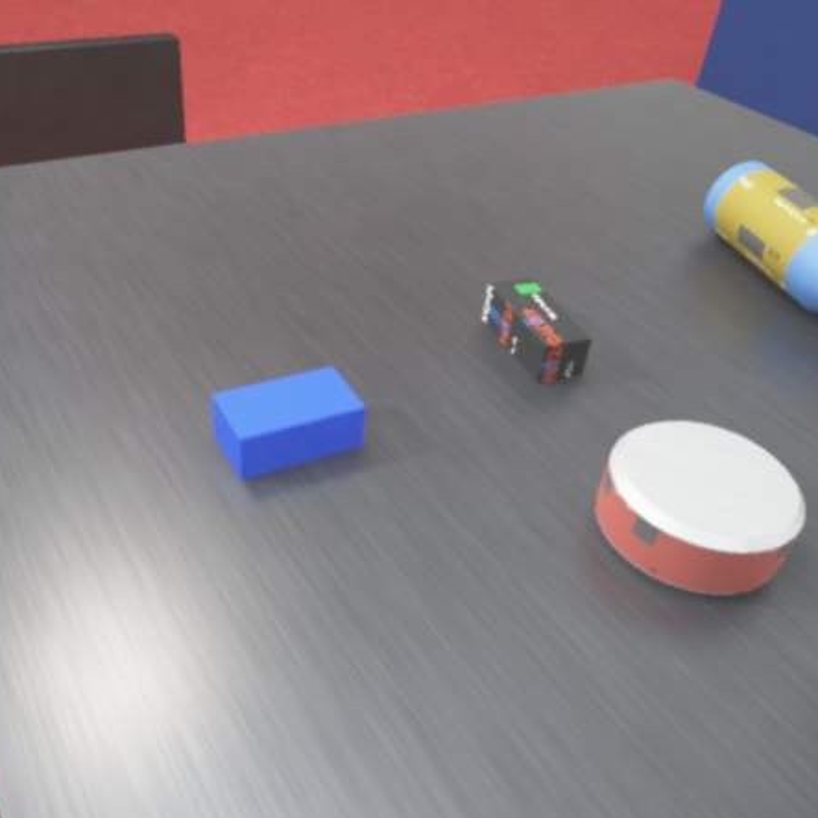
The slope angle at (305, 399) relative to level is 0°.
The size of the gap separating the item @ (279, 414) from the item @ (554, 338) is 118 millimetres.
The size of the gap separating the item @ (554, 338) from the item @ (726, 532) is 81 millimetres.
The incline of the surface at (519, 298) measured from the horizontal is 1°.
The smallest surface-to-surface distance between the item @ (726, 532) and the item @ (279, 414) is 117 millimetres.
